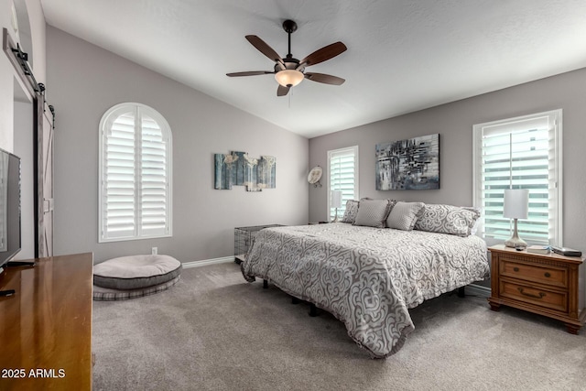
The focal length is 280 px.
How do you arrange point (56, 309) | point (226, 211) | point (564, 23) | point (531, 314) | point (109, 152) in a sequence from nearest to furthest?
point (56, 309) < point (564, 23) < point (531, 314) < point (109, 152) < point (226, 211)

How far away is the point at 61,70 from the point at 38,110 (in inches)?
61.2

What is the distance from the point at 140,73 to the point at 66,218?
89.4 inches

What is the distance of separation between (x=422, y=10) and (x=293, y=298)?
292 centimetres

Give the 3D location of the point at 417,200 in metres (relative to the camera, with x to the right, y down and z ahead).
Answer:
(1.82, 0.07, 4.07)

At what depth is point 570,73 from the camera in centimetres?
276

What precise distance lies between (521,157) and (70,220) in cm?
551

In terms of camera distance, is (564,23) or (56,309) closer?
(56,309)

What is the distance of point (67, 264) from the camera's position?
1.67 metres

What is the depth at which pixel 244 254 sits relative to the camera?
4.82 meters

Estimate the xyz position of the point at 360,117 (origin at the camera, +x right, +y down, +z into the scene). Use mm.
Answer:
(1112, -1286, 4621)

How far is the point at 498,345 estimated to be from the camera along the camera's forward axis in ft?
7.18

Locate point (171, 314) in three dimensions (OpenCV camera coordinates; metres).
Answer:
(-1.19, 1.17, 2.74)

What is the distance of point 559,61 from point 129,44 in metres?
4.84

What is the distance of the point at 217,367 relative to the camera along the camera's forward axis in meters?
1.91

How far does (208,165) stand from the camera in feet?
15.4

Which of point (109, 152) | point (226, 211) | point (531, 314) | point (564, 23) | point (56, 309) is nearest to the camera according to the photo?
point (56, 309)

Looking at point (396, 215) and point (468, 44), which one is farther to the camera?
point (396, 215)

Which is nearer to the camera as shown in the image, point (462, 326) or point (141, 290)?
point (462, 326)

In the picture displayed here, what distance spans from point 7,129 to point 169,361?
1.86 metres

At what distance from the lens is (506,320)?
2619 millimetres

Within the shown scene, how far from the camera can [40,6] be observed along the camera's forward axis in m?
3.16

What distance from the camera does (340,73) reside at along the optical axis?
11.0ft
